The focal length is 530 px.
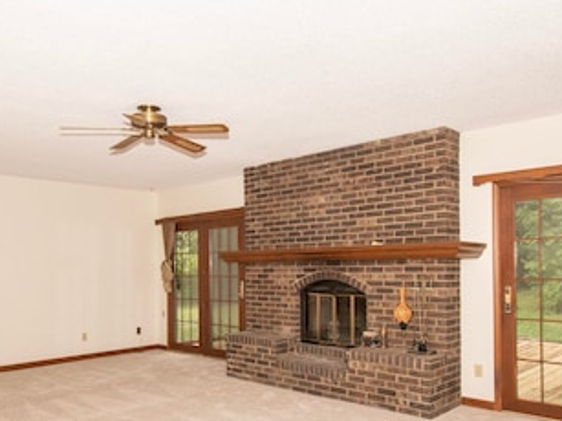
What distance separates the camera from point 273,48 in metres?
2.96

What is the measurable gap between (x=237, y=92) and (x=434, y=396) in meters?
2.84

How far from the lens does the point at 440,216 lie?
468 centimetres

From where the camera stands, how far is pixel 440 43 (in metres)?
2.95

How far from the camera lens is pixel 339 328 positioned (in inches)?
211

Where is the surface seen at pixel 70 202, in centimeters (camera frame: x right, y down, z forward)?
(-284, -9, 699)

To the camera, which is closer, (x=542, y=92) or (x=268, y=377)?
(x=542, y=92)

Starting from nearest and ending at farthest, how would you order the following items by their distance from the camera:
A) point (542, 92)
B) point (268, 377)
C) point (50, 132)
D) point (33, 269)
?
point (542, 92) < point (50, 132) < point (268, 377) < point (33, 269)

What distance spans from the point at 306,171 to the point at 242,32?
10.0 feet

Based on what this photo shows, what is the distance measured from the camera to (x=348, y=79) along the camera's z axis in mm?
3472

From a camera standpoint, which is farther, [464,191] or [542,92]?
[464,191]

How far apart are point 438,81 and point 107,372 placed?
187 inches

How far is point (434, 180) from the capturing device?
473 centimetres

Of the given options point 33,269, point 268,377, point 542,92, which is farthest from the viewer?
point 33,269

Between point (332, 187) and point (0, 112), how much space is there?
10.1ft

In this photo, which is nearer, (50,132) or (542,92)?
(542,92)

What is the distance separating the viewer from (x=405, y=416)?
4192mm

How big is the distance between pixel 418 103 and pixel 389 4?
1.58m

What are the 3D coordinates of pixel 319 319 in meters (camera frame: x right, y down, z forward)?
(0.40, 1.17, 5.53)

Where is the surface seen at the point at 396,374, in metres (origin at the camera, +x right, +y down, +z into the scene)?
(0.96, 1.39, 4.36)

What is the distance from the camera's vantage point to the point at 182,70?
3.21m

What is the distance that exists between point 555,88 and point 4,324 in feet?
20.2

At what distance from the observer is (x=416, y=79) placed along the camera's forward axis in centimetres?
350
